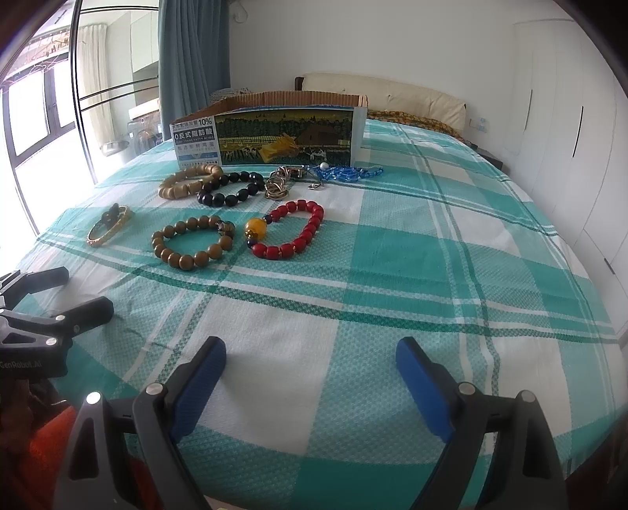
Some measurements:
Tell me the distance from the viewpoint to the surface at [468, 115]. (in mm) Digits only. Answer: 1707
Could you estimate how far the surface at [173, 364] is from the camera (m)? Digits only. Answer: 0.106
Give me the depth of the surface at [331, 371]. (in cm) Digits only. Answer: 10.8
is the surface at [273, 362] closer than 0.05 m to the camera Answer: no
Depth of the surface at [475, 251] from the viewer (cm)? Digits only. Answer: 17.4
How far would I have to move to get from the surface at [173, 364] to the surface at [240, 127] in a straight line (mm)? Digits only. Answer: 286
